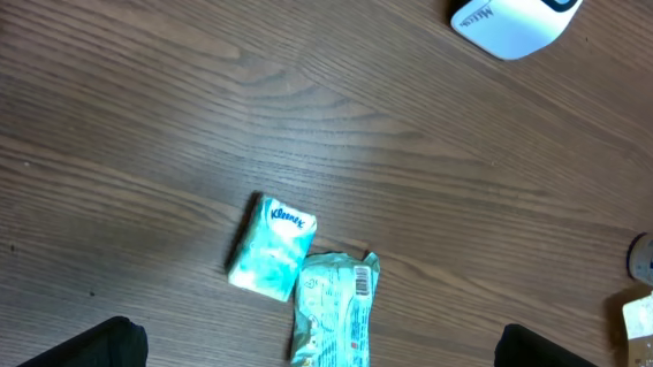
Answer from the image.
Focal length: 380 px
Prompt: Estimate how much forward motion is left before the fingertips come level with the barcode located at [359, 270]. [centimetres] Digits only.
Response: 20.2

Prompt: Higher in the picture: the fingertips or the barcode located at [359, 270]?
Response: the barcode located at [359, 270]

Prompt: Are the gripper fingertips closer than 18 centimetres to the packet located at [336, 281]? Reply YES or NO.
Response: NO

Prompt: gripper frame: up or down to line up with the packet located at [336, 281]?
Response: down

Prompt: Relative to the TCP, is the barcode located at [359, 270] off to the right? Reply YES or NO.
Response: YES

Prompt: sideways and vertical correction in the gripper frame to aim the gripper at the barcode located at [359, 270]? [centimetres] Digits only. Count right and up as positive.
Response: [3.9, -12.4]

